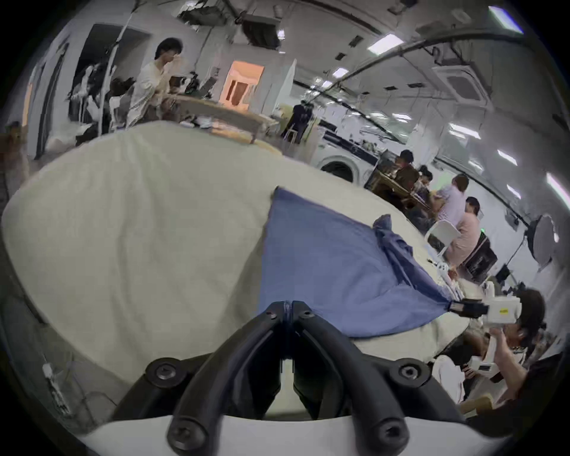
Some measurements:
The camera is separated from the spot at x=161, y=187 by 12 inches.
Between the spot at x=147, y=183 and the spot at x=375, y=153, the one that comes first in depth is the spot at x=147, y=183.
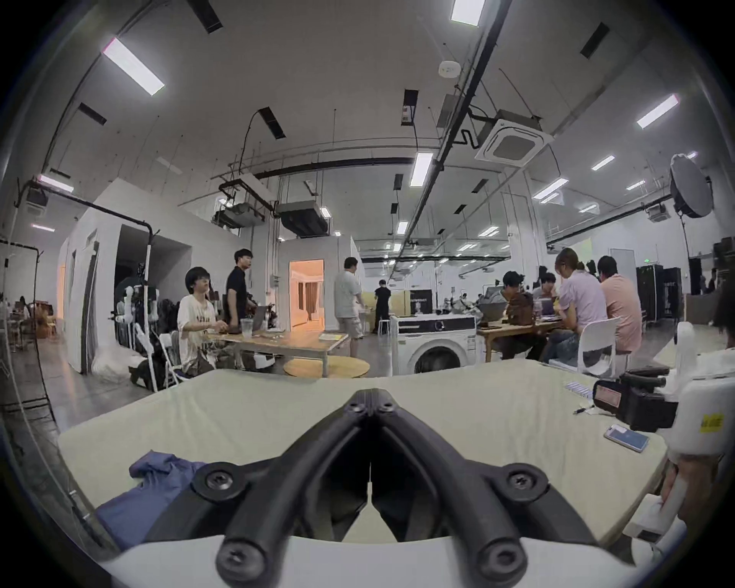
The camera is separated from the spot at x=461, y=155 by 206 inches.
Between the spot at x=226, y=183 and the spot at x=553, y=346, the one that comes first in depth is the spot at x=553, y=346.
